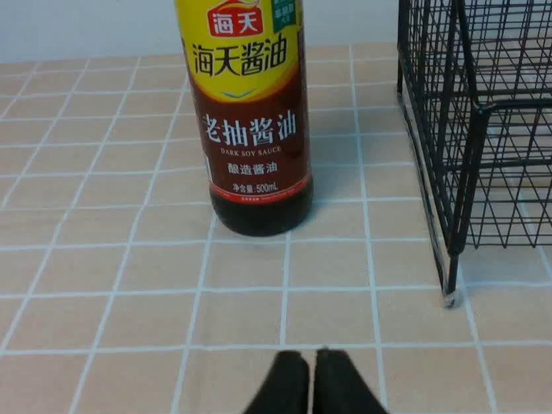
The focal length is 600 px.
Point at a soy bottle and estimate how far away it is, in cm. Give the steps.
Location: (260, 120)
Edge pixels: (197, 119), (307, 113)
Size in the image = √((307 − 197)² + (119 − 113)²) = 110 px
True size ≈ 6.1 cm
Distance from the camera = focal length × true size ÷ size in the image = 600 × 6.1 ÷ 110 = 33.3 cm
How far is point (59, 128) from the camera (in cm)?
47.4
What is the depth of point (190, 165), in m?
0.429
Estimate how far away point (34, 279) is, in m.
0.349
